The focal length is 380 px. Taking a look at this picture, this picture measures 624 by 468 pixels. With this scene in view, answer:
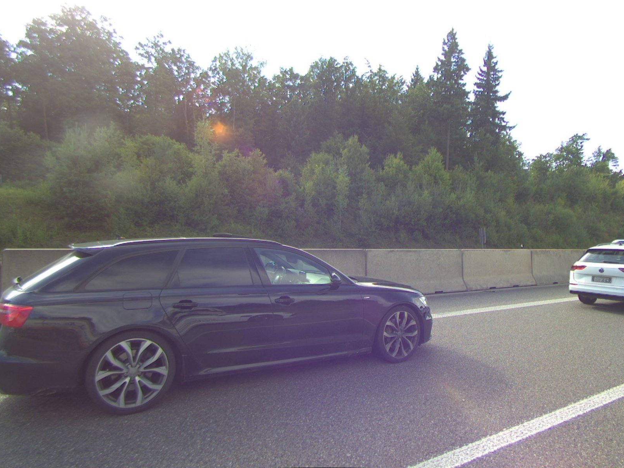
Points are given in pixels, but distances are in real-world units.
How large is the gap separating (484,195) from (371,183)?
1628cm

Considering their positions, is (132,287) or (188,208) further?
(188,208)

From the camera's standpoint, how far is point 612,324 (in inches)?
264

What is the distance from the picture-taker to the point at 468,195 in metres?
42.6

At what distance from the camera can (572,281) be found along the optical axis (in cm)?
845

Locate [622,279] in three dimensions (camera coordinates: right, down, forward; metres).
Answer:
(6.41, 0.90, 7.70)

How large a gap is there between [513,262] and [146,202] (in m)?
24.0

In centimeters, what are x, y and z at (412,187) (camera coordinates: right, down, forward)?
(1148, -507, 4346)

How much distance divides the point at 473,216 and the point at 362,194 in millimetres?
15478

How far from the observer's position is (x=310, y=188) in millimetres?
34572

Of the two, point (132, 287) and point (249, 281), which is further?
point (249, 281)

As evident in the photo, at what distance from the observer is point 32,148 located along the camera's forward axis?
107ft

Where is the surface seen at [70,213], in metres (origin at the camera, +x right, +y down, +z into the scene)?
(-15.46, -1.26, 25.23)

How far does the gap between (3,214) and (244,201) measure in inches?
607

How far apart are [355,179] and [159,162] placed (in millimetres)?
20036

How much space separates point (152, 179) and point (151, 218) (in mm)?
3020

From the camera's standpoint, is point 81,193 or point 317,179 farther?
point 317,179

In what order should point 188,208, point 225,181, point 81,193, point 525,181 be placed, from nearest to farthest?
point 81,193, point 188,208, point 225,181, point 525,181

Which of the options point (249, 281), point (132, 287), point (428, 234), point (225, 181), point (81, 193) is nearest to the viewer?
point (132, 287)

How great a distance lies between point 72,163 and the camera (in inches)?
1056

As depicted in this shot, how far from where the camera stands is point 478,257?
38.1 ft

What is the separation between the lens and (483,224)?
4532 centimetres

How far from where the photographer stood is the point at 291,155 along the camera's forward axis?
56.0 m
